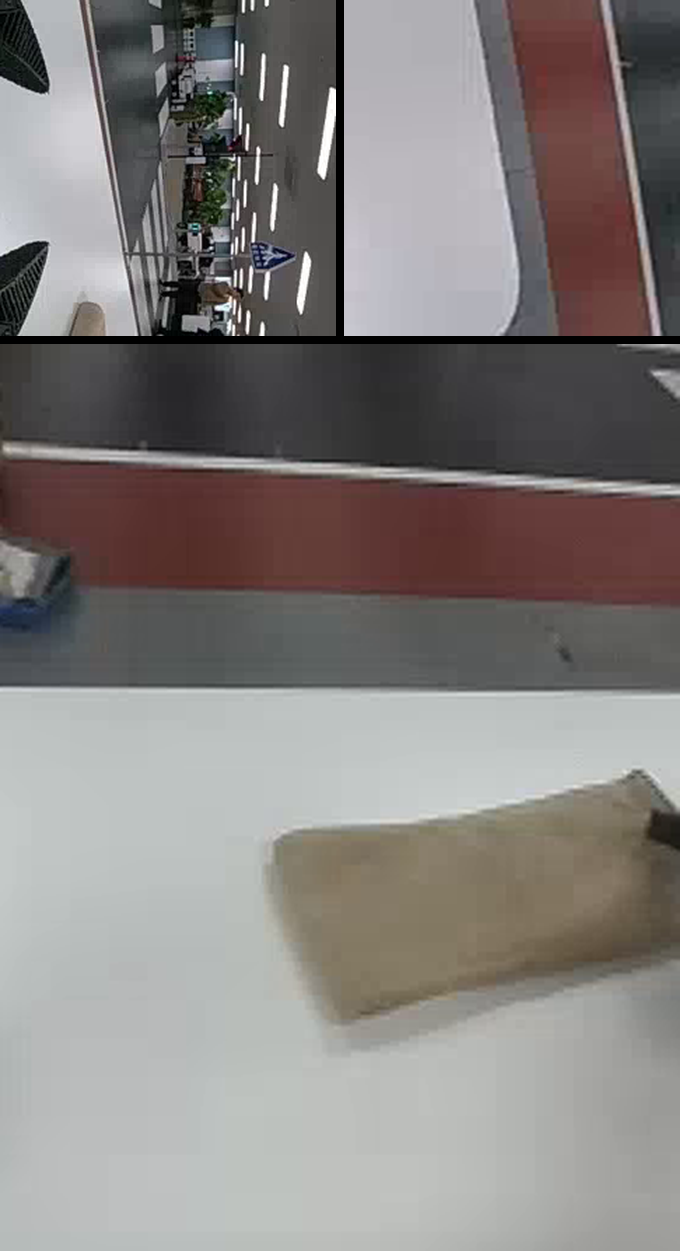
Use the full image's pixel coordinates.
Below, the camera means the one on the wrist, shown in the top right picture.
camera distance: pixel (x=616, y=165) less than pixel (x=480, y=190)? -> no
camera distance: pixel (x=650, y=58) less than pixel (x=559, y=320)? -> no
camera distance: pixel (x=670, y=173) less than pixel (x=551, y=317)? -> no
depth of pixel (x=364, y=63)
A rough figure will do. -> 0.3 m
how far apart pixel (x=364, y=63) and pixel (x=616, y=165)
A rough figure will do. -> 2.6 m
